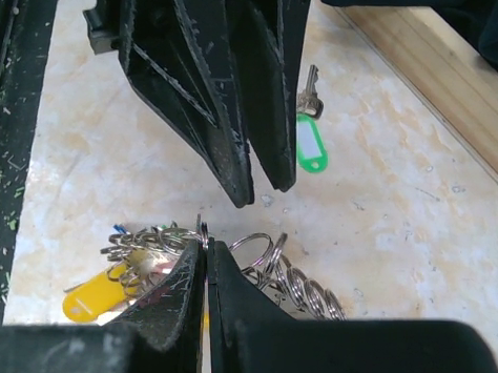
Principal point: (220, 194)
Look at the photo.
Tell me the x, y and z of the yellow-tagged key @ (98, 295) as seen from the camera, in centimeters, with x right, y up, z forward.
(-7.1, -5.9, 24.0)
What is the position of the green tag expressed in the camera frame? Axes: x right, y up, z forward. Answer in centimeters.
(6.8, 2.8, 30.3)
